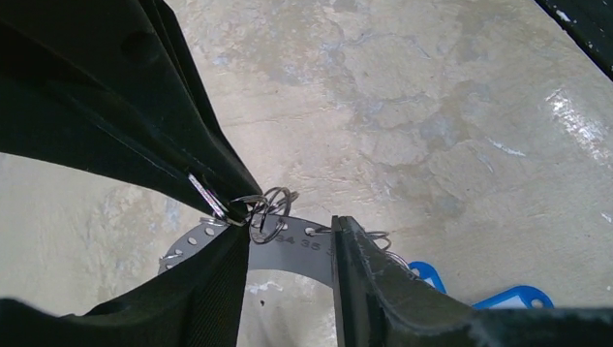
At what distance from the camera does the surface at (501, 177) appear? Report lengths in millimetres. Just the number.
220

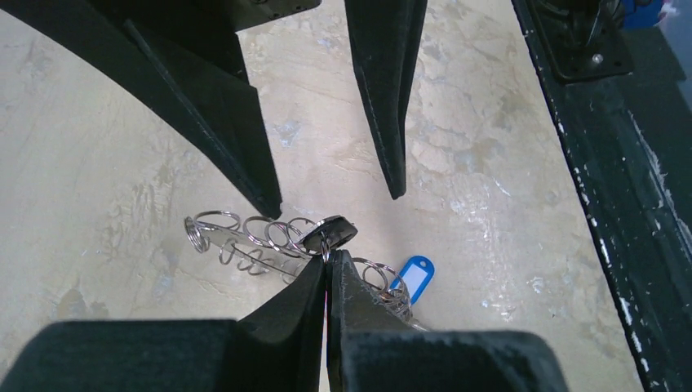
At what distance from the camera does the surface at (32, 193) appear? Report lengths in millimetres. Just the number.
331

